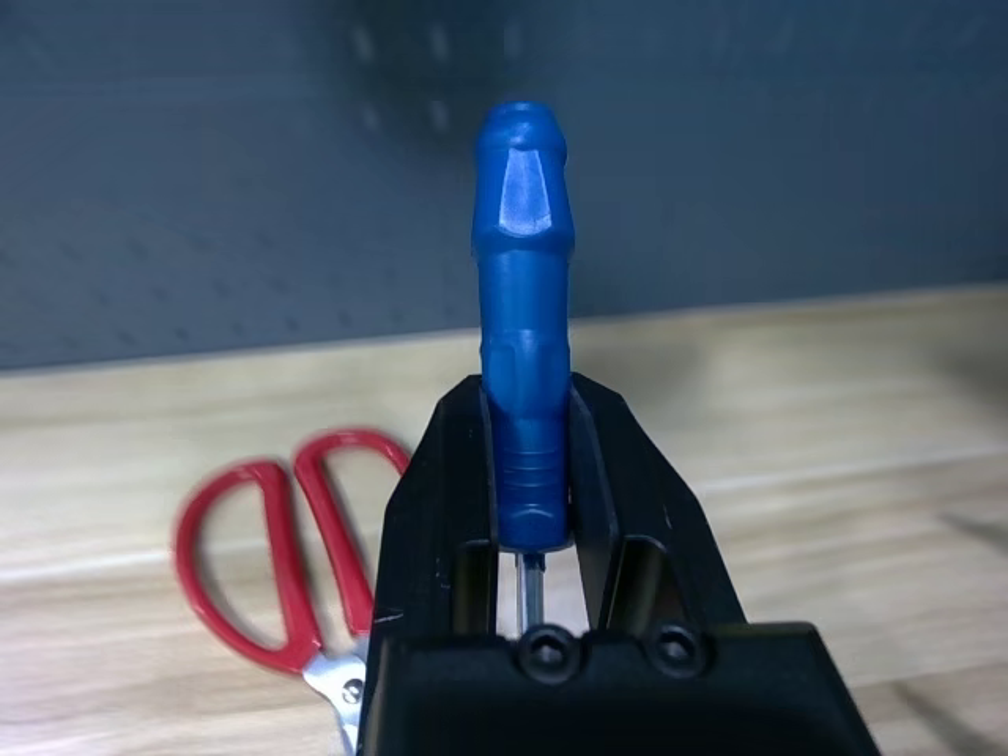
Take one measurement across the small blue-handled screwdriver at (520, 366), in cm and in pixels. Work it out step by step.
Real size ≈ 1.7 cm
Edge pixels: (482, 366), (569, 366)
Size in pixels = 569 − 482 = 87 px
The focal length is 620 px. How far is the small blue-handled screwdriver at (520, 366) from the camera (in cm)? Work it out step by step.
Depth = focal length × real size / size in pixels = 620 × 1.7 / 87 = 12.1 cm
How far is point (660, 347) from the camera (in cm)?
30.0
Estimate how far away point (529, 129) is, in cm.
11.8
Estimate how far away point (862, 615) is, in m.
0.228
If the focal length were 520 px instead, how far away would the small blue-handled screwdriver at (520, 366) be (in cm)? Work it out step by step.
Depth = focal length × real size / size in pixels = 520 × 1.7 / 87 = 10.2 cm
